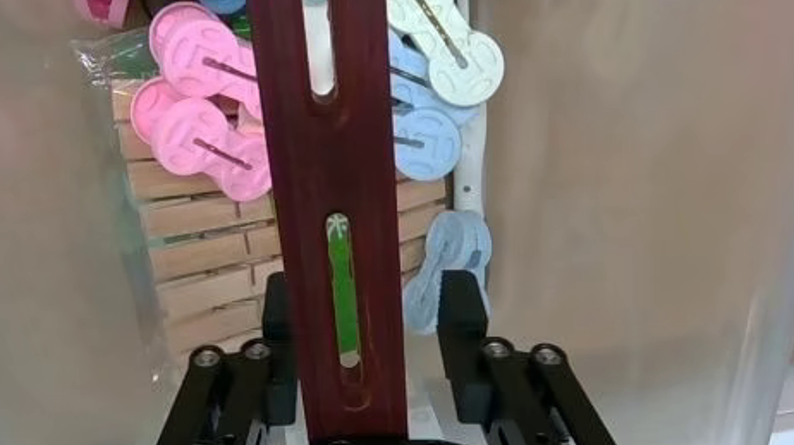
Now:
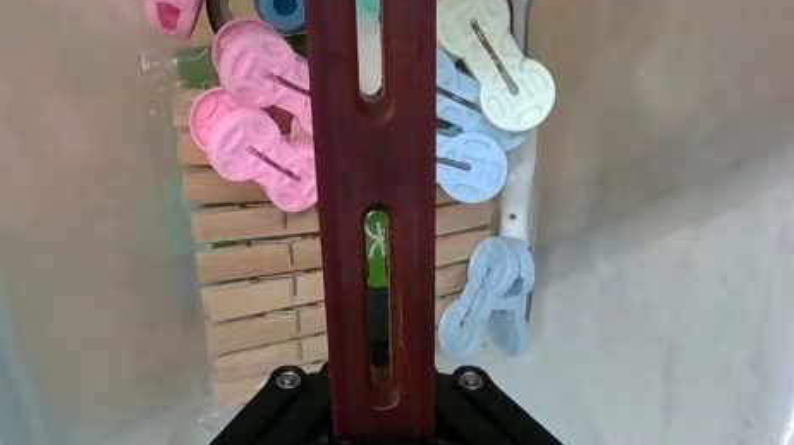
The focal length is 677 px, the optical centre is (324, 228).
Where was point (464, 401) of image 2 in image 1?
on the gripper
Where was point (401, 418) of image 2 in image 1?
on the gripper
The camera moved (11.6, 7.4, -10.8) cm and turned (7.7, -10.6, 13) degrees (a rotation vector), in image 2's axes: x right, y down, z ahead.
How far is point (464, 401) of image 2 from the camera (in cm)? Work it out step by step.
Same point in image 1: it moves with the camera, so can't triangulate
Estimated depth: about 14.2 cm
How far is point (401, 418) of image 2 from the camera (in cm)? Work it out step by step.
Same point in image 1: it moves with the camera, so can't triangulate
Estimated depth: about 12.9 cm
